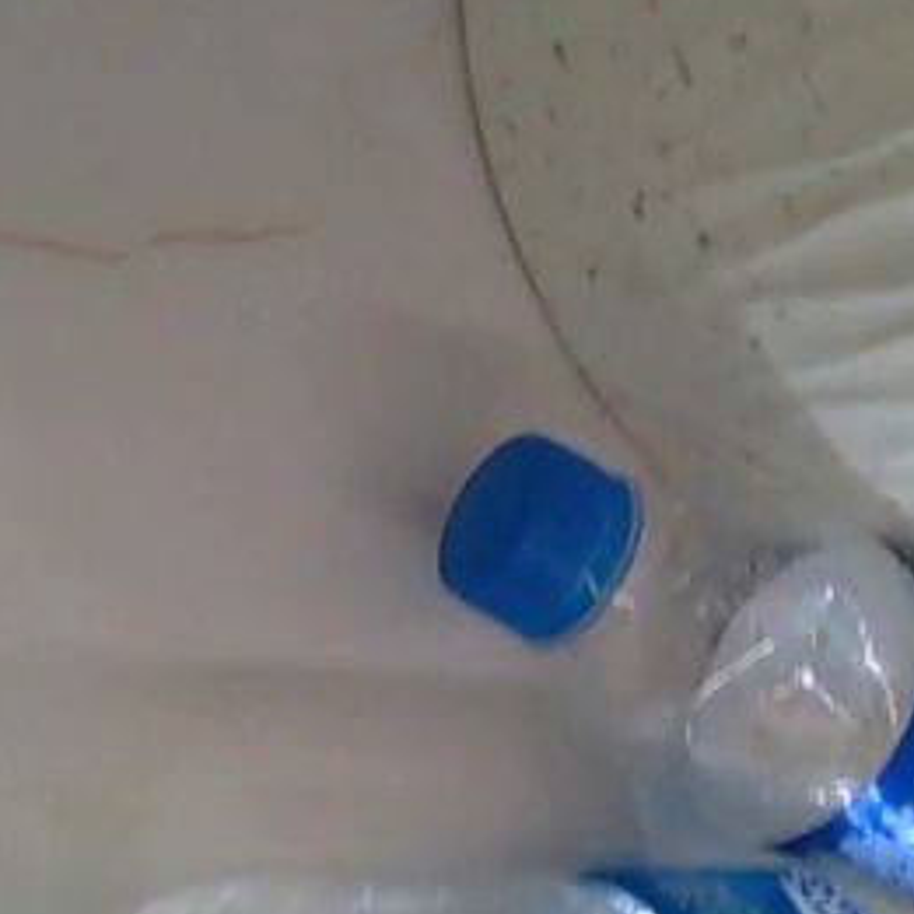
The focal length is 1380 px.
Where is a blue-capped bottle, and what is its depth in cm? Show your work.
Pixel: (810, 698)
Edges: (761, 846), (857, 539)
Size in pixels = √((857 - 761)² + (846 - 539)²) = 322 px
Actual size ≈ 5.4 cm
Depth = focal length · actual size / size in pixels = 1380 · 5.4 / 322 = 23.1 cm
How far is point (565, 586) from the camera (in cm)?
21.0
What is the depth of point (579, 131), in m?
0.226
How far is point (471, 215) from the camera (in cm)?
25.0
